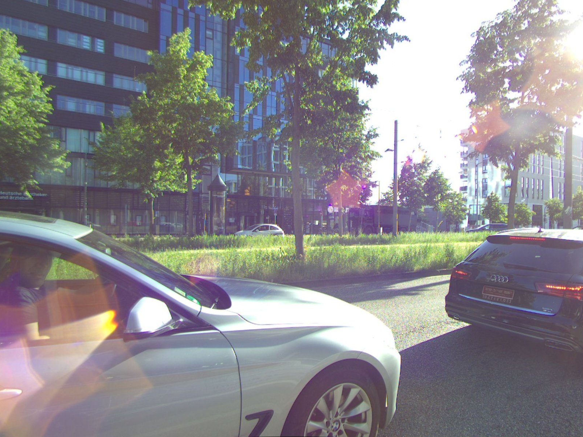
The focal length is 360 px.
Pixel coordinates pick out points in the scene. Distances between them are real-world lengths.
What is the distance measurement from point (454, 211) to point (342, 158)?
3072 centimetres

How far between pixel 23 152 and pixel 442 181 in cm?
3006

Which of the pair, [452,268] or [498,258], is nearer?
[498,258]

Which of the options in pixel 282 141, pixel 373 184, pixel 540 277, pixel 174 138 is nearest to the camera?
pixel 540 277

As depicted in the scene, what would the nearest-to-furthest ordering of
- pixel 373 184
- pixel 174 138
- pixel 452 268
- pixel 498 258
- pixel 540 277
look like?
1. pixel 540 277
2. pixel 498 258
3. pixel 452 268
4. pixel 174 138
5. pixel 373 184

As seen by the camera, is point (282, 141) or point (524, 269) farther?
point (282, 141)

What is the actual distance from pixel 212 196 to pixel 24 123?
13.1 meters

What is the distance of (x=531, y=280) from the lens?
12.7ft

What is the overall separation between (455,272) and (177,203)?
4226 centimetres

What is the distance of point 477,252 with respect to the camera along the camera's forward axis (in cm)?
463

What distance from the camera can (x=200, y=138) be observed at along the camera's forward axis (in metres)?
20.2

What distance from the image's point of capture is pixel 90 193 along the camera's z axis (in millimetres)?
38821

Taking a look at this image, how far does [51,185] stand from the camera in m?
36.9

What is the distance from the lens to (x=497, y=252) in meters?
4.29

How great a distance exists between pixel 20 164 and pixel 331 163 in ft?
68.2

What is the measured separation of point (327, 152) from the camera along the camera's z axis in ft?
71.3

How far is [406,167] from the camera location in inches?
1703

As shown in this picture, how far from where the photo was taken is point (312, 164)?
20991mm

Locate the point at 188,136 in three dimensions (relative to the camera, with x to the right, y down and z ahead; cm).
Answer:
(-517, -398, 1813)

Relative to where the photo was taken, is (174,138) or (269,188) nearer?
(174,138)

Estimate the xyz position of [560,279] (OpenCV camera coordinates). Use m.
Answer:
(2.80, 0.61, 3.72)

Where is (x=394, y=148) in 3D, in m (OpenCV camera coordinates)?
(7.72, -5.02, 26.85)

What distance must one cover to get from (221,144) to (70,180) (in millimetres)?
27103
